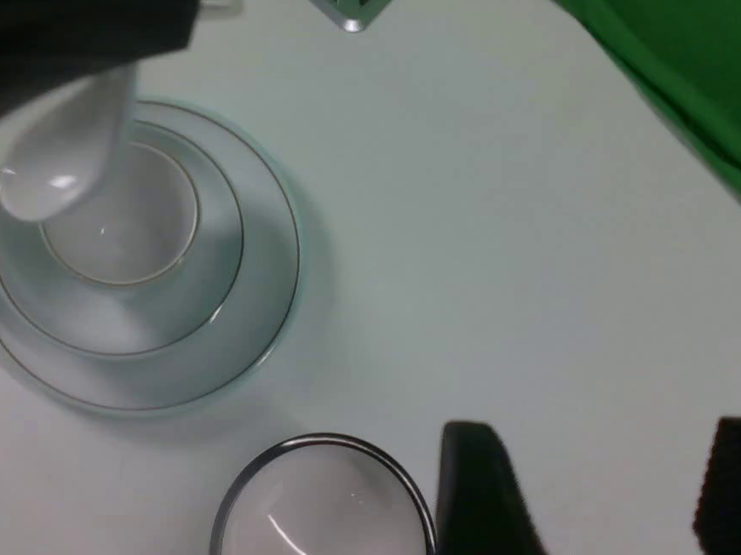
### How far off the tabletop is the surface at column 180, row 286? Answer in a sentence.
Measured up from the tabletop, the surface at column 180, row 286 is at 49 millimeters.

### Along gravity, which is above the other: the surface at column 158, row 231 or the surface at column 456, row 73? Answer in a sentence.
Of the surface at column 158, row 231 and the surface at column 456, row 73, the surface at column 158, row 231 is higher.

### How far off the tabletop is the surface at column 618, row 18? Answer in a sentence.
The surface at column 618, row 18 is 21 millimeters above the tabletop.

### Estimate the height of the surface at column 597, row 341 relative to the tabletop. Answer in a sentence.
Relative to the tabletop, the height of the surface at column 597, row 341 is 0 millimeters.

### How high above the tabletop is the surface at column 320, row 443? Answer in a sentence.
Measured up from the tabletop, the surface at column 320, row 443 is at 53 millimeters.

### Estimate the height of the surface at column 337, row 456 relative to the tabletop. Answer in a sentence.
The surface at column 337, row 456 is 49 millimeters above the tabletop.

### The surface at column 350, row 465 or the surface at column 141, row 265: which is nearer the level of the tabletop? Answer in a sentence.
Of the surface at column 350, row 465 and the surface at column 141, row 265, the surface at column 350, row 465 is lower.

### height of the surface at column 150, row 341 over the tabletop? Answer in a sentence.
The surface at column 150, row 341 is 44 millimeters above the tabletop.

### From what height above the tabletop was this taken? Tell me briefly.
The lens's height over the tabletop is 449 millimeters.

